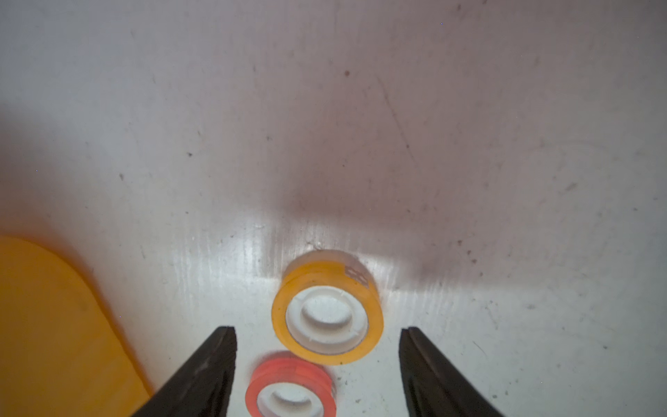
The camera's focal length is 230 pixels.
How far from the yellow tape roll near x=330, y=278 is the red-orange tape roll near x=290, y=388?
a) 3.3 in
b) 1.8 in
a
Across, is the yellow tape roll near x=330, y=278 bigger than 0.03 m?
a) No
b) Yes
b
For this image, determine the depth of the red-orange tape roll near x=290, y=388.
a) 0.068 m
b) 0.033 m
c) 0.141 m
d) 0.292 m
c
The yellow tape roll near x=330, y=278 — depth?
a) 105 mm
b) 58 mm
a
